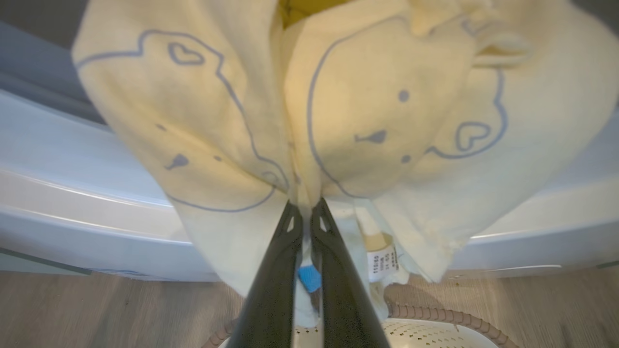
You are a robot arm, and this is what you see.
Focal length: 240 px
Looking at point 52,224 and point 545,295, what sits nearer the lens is point 52,224.
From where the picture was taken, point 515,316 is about 12.6 inches away.
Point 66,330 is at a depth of 13.6 inches.
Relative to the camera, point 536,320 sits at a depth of 12.4 inches.
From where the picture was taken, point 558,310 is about 12.6 inches away.
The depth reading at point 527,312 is 12.6 inches.
